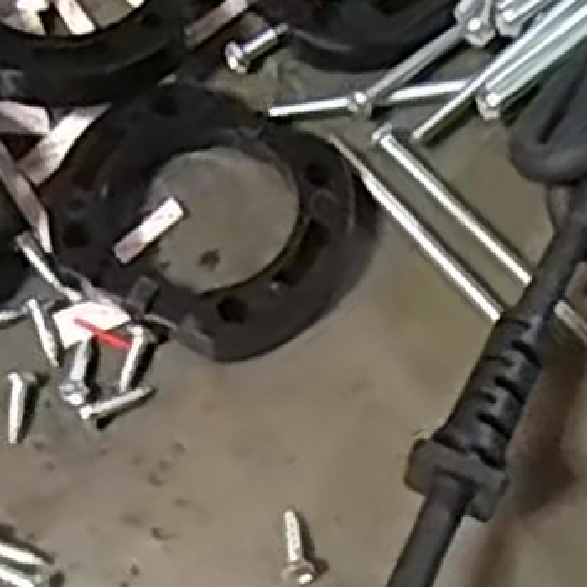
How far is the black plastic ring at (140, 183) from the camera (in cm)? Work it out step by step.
Edge pixels: (84, 133), (340, 299)
Real size ≈ 6.1 cm
Apparent size = √((340 − 84)² + (299 − 133)²) = 305 px
Focal length ≈ 1310 px
Distance = focal length × real size ÷ apparent size = 1310 × 6.1 ÷ 305 = 26.2 cm
